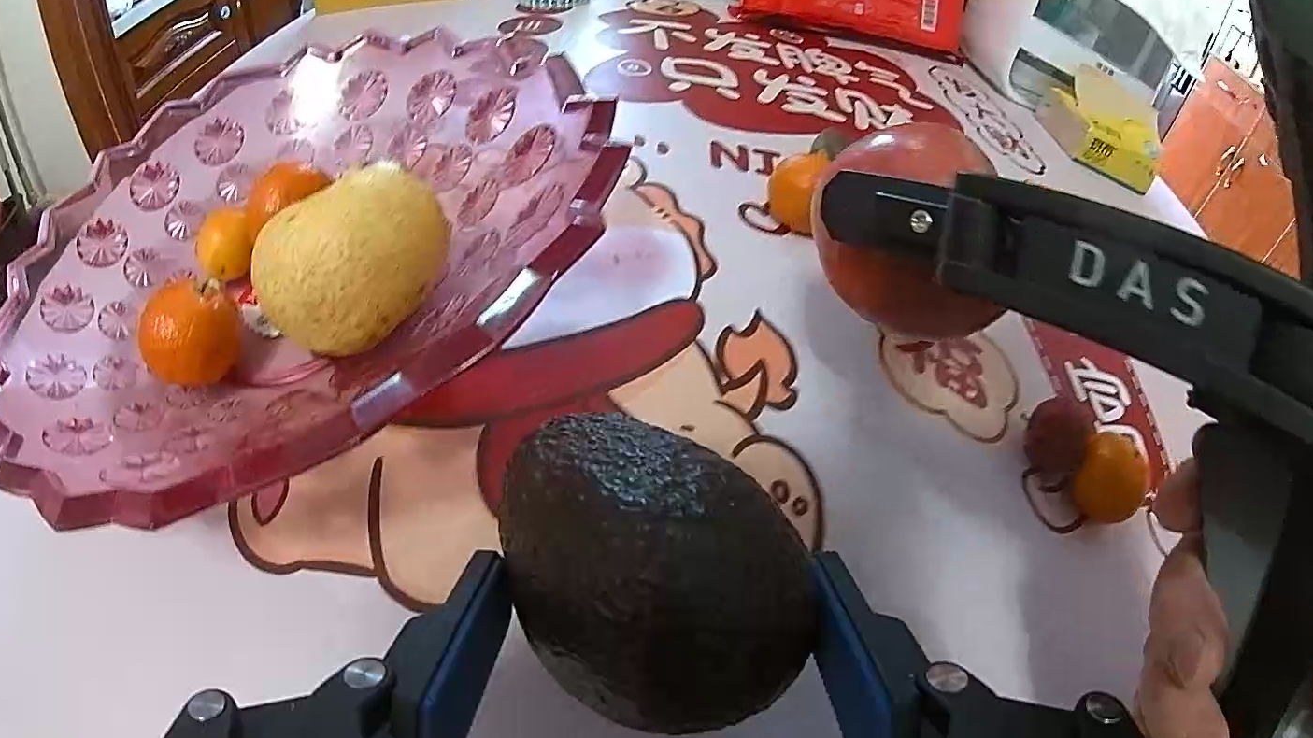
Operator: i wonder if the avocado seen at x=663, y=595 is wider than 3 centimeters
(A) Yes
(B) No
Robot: (A) Yes
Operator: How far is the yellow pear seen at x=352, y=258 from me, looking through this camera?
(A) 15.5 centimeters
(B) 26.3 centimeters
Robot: (A) 15.5 centimeters
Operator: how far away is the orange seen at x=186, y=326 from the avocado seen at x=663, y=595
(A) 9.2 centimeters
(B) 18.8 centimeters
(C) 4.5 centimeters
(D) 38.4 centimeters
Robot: (B) 18.8 centimeters
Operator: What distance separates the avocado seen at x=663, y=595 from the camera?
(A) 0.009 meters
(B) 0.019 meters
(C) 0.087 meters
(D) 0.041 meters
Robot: (C) 0.087 meters
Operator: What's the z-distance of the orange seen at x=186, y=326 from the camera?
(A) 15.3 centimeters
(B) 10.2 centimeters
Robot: (A) 15.3 centimeters
